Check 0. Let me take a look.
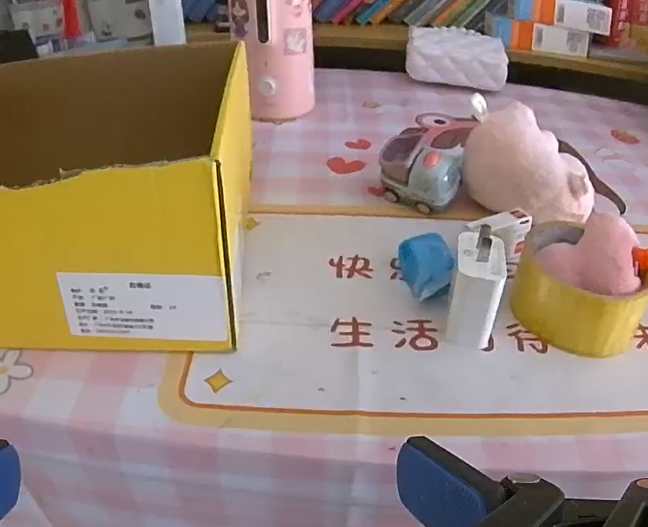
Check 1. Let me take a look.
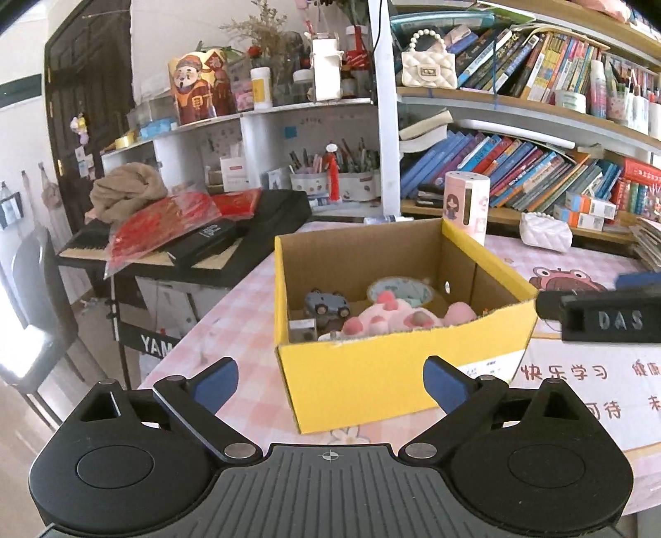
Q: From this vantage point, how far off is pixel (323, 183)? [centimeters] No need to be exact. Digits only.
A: 89
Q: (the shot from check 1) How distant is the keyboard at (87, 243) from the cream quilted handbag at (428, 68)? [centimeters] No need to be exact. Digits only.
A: 113
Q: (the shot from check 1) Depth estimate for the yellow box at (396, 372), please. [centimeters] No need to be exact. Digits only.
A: 24
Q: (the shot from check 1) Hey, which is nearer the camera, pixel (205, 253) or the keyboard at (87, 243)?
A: pixel (205, 253)
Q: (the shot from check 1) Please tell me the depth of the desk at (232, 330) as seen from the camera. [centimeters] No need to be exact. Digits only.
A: 41
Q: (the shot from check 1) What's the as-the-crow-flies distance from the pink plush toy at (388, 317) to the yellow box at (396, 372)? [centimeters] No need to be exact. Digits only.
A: 6
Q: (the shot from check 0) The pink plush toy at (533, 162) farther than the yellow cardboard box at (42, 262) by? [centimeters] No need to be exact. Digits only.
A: 13
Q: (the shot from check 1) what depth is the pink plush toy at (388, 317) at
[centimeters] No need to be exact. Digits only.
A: 29
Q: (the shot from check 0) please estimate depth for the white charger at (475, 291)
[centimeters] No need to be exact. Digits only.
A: 31
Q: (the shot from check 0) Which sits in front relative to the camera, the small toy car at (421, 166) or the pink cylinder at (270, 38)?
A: small toy car
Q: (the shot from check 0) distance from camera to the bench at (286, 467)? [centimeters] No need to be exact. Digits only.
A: 27
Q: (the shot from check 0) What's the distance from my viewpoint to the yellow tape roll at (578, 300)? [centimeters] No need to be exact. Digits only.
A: 31
